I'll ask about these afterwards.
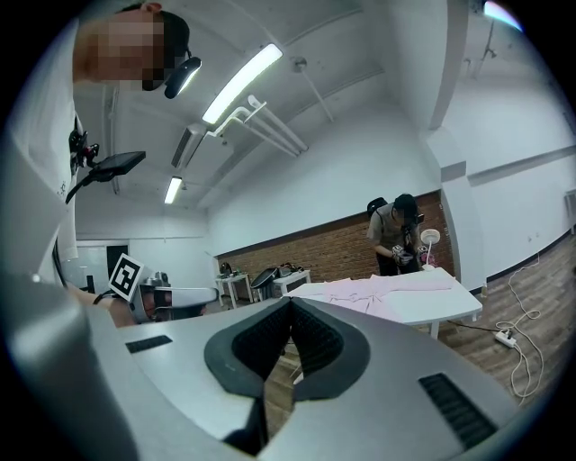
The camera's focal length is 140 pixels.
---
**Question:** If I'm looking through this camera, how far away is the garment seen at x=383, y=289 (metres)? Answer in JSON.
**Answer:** {"value_m": 0.69}

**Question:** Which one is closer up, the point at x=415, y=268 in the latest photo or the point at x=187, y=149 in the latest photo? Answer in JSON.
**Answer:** {"value": "point at x=415, y=268 in the latest photo"}

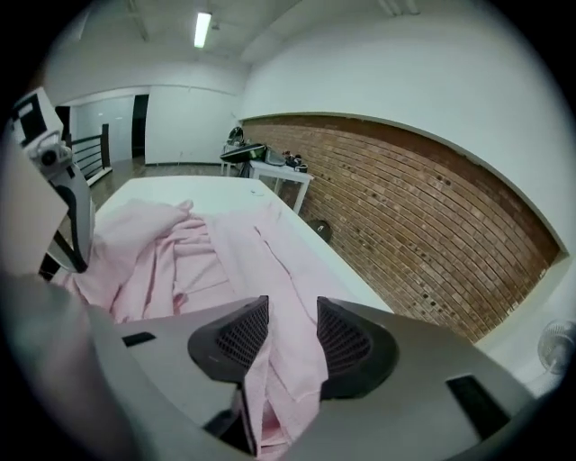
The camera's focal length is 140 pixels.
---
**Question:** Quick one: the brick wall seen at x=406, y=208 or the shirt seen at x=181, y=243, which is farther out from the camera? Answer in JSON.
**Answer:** {"value": "brick wall"}

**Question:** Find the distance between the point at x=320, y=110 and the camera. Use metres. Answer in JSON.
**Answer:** {"value_m": 1.10}

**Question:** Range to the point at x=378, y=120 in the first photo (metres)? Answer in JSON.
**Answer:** {"value_m": 1.46}

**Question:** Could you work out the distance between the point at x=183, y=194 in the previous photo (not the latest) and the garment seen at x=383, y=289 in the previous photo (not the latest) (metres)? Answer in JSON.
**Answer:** {"value_m": 4.64}

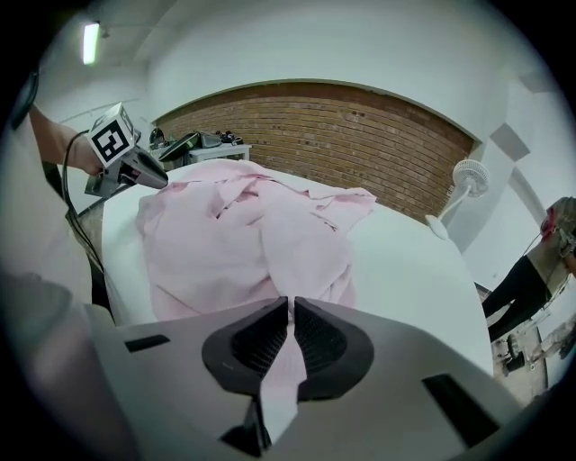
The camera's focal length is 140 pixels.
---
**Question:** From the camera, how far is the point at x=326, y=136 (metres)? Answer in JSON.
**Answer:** {"value_m": 1.09}

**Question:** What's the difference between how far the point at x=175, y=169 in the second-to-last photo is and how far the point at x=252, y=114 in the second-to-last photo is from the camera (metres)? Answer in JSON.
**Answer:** {"value_m": 0.37}

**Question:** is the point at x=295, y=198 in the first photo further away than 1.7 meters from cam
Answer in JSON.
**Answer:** {"value": true}

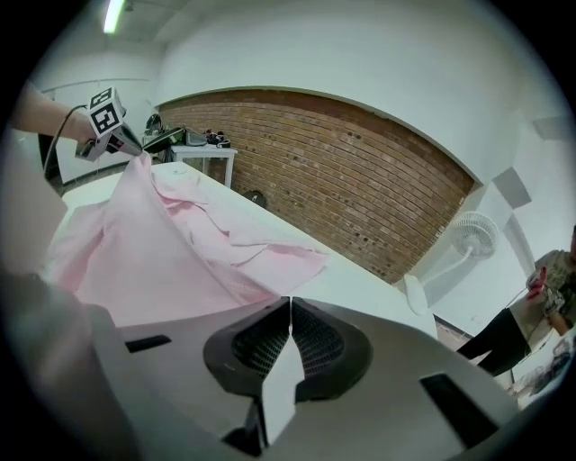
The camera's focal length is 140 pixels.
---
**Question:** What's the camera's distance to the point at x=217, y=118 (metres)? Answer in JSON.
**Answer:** {"value_m": 1.28}

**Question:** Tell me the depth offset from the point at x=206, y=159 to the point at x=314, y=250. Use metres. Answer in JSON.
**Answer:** {"value_m": -1.34}

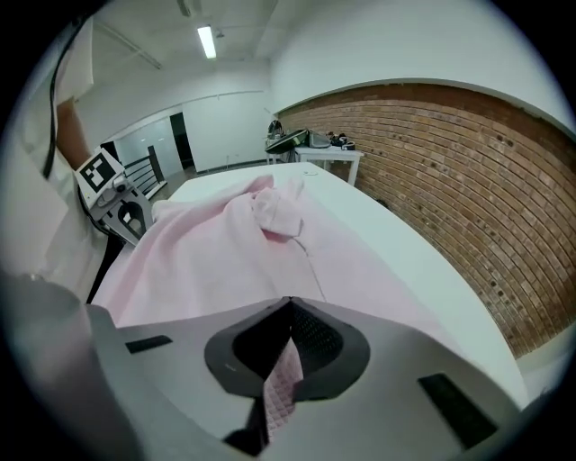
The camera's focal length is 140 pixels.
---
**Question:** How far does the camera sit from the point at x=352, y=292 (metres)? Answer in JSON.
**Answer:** {"value_m": 0.13}

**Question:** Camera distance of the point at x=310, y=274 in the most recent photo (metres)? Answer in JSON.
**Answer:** {"value_m": 0.15}

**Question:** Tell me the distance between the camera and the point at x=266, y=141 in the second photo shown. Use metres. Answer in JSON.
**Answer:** {"value_m": 2.14}

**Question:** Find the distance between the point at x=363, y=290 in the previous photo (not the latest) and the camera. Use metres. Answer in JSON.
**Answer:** {"value_m": 0.25}

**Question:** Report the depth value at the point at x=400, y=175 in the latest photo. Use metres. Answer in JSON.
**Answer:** {"value_m": 0.92}

